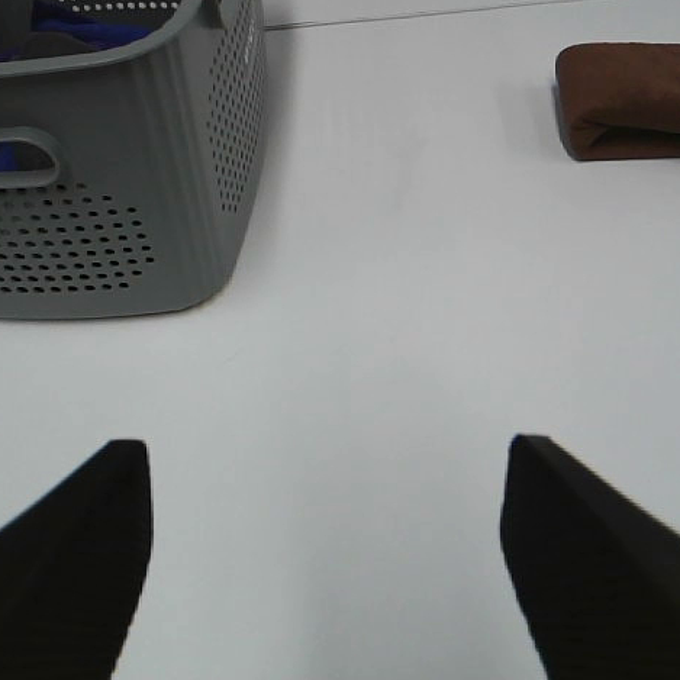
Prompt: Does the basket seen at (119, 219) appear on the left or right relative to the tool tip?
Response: Left

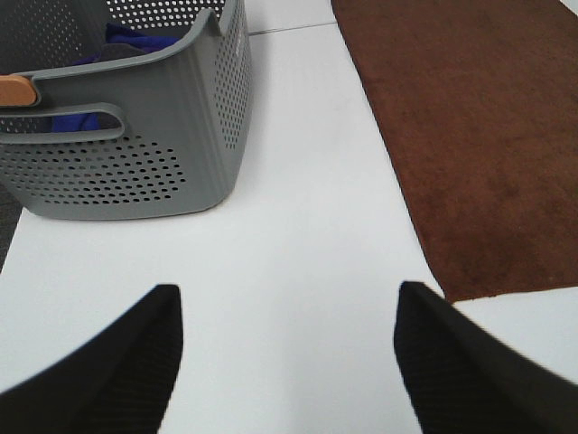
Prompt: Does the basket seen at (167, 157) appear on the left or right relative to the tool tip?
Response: Left

